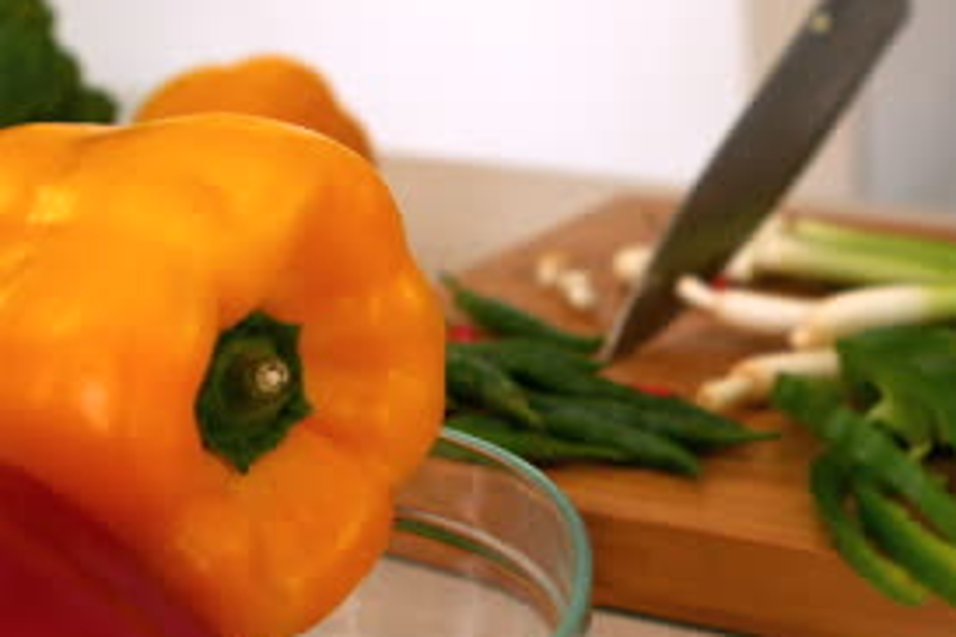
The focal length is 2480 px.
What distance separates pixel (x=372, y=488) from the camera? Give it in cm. 64.9 cm
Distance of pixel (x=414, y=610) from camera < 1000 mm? Yes
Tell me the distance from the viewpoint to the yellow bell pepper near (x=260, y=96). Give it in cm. 97.5 cm
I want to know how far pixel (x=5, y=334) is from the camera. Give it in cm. 59.9 cm
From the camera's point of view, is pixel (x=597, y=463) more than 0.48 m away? Yes
